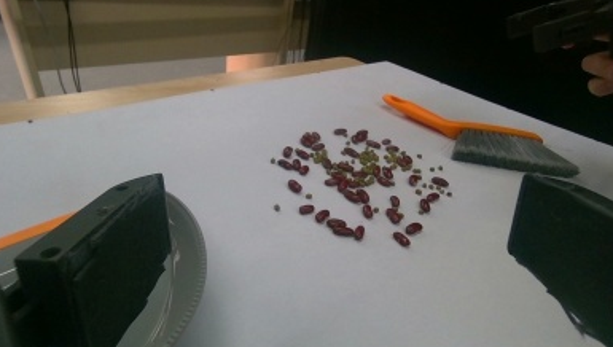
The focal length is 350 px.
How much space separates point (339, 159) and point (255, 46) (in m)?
1.565

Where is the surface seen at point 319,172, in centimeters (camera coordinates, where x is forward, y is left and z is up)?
(33.0, -1.2, 0.1)

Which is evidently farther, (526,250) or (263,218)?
(263,218)

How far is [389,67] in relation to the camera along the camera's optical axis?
675 millimetres

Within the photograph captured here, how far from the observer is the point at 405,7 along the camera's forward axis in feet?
3.480

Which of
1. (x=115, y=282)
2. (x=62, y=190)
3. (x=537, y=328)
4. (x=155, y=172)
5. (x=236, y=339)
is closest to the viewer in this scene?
(x=115, y=282)

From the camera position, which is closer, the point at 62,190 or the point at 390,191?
the point at 62,190

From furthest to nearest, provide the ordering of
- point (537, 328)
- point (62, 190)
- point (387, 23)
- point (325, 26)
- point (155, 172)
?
1. point (325, 26)
2. point (387, 23)
3. point (155, 172)
4. point (62, 190)
5. point (537, 328)

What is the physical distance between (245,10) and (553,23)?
152.7 centimetres

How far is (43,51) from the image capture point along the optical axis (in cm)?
122.8

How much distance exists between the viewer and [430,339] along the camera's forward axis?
0.646 feet

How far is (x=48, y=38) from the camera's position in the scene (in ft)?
3.980

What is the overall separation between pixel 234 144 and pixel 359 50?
3.507ft

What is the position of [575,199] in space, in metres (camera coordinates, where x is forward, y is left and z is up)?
(0.075, -0.059, -0.006)

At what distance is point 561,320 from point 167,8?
62.19 inches

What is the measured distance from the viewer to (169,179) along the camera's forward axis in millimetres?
287

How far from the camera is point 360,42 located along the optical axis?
1272mm

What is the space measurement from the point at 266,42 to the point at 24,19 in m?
0.986

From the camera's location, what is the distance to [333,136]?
39.7 centimetres

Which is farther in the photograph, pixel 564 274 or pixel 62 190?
pixel 62 190

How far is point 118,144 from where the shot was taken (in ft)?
1.048

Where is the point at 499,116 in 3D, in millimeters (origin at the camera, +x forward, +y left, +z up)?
(535, -296, 87)

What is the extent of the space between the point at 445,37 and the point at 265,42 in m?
1.055
